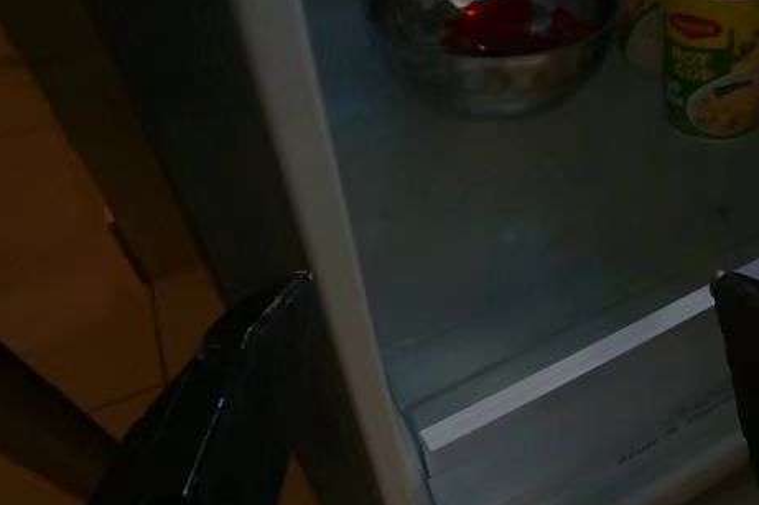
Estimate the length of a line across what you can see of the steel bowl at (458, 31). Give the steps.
Real span ~ 16.3 cm
Endpoints: (374, 31), (613, 31)
Span in the image = 613 - 374 = 239 px
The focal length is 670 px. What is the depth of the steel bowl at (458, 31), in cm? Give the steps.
Distance from the camera = focal length * real span / span in the image = 670 * 16.3 / 239 = 45.7 cm
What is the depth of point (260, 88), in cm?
13.8
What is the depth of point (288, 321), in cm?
9.5
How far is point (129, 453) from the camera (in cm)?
7.0
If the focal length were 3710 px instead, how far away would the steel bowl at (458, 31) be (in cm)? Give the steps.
Distance from the camera = focal length * real span / span in the image = 3710 * 16.3 / 239 = 253.0 cm
